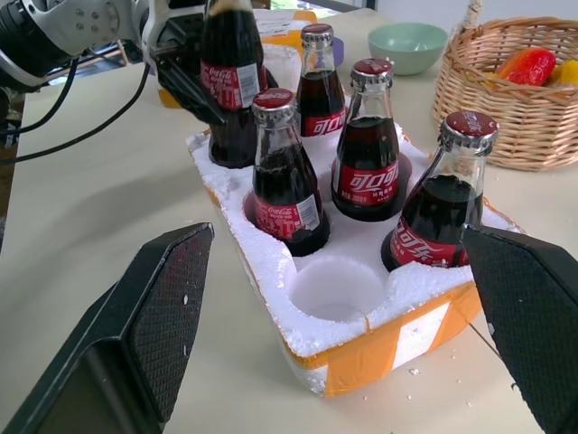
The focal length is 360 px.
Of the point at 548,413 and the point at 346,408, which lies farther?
the point at 346,408

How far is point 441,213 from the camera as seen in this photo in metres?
0.211

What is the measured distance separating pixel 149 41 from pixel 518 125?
37.2 centimetres

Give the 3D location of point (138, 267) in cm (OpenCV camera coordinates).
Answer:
(-2.9, 1.0, 7.1)

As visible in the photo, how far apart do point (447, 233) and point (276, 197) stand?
0.113m

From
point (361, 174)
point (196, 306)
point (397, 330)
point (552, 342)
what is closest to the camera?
point (552, 342)

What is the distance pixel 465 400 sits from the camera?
255 mm

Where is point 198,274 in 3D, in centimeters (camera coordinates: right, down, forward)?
(-2.2, 1.4, 8.9)

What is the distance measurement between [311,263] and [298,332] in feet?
0.241

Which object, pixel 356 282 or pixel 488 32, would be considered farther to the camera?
pixel 488 32

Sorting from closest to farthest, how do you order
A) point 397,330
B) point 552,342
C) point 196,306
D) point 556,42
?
point 552,342, point 196,306, point 397,330, point 556,42

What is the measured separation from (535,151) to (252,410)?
15.71 inches

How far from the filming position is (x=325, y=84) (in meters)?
0.325

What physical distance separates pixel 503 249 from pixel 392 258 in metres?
0.176

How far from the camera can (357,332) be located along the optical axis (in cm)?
20.0

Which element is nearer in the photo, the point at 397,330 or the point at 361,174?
the point at 397,330

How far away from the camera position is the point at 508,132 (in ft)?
1.276

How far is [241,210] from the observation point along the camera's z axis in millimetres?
285

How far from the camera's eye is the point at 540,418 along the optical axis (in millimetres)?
68

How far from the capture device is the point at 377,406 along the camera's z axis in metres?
0.257

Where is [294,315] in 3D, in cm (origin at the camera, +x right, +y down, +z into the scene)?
(0.6, 5.8, 21.2)

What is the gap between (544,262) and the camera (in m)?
0.069

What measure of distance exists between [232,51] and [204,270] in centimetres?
21.3
